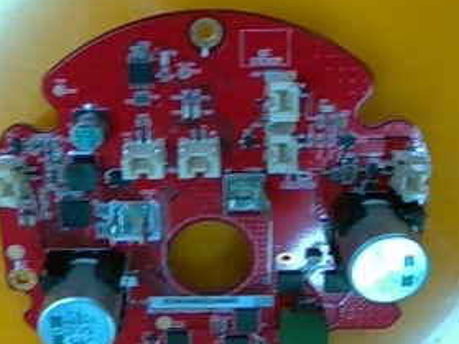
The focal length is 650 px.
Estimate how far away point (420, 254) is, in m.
0.12
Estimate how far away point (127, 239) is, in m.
0.14
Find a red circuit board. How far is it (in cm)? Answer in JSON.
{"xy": [150, 78], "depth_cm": 12.6}
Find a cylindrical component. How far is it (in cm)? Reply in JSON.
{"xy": [83, 315], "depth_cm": 12.8}
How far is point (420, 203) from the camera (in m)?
0.13
